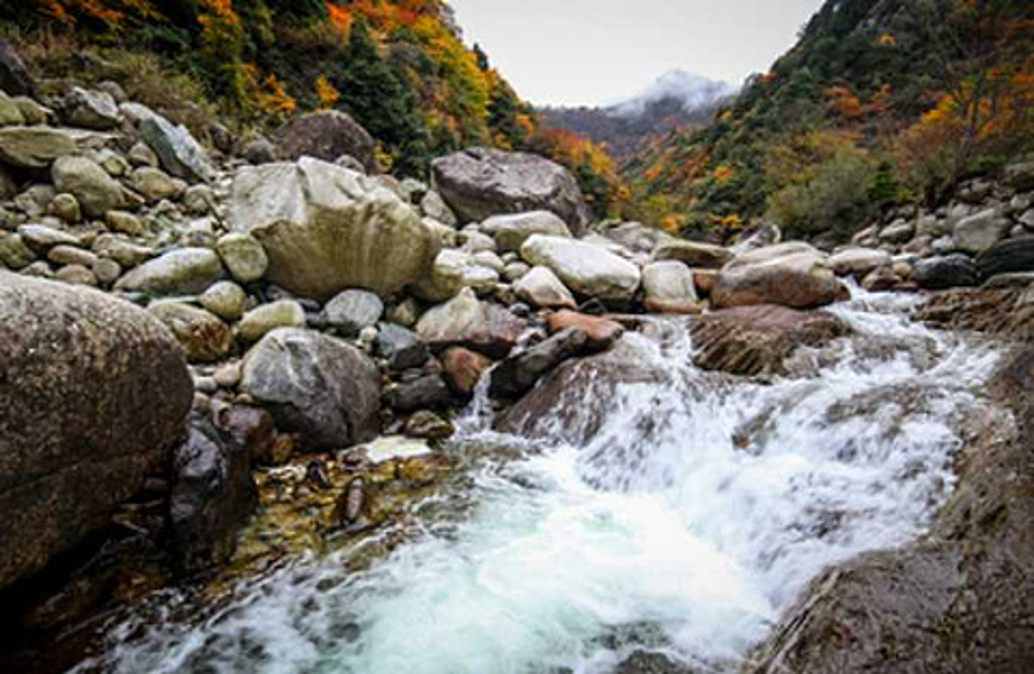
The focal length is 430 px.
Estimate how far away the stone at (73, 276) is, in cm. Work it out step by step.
Opposite edges: (53, 275), (96, 278)
True size ≈ 35.7 cm
Size in pixels = sqrt((96 - 53)^2 + (278 - 275)^2) = 43 px
Depth = focal length * true size / size in pixels = 430 * 35.7 / 43 = 357.0 cm
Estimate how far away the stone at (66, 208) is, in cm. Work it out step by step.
Opposite edges: (50, 208), (80, 208)
True size ≈ 27.0 cm
Size in pixels = 80 - 50 = 30 px
Depth = focal length * true size / size in pixels = 430 * 27.0 / 30 = 387.0 cm
